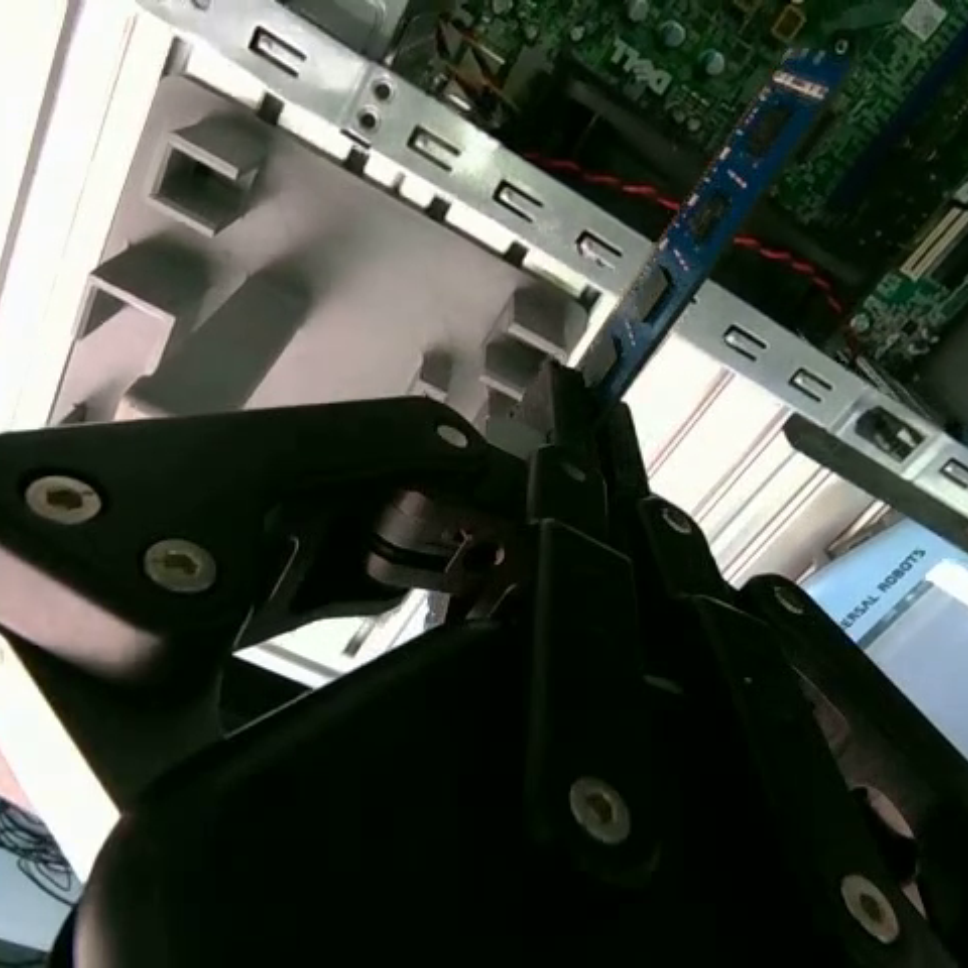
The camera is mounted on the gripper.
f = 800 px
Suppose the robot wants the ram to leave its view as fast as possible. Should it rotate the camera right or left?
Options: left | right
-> left
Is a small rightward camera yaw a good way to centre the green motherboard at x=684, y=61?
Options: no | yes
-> yes
